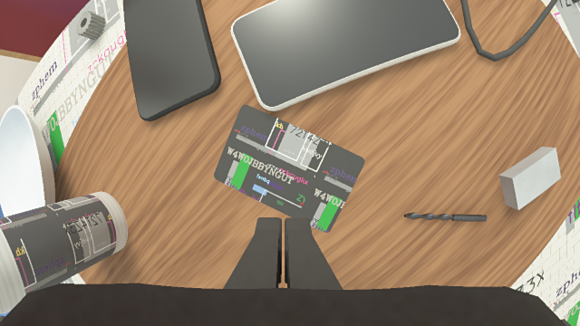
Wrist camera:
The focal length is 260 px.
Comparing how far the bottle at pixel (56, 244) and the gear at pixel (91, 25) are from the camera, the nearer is the bottle.
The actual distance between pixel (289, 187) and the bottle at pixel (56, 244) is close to 6.4 inches.
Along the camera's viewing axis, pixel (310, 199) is 6.4 inches out.
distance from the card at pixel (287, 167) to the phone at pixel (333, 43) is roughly 3.3 inches
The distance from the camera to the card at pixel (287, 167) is 6.4 inches.
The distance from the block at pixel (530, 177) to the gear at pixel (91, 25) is 14.5 inches.
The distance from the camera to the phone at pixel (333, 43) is 5.7 inches.
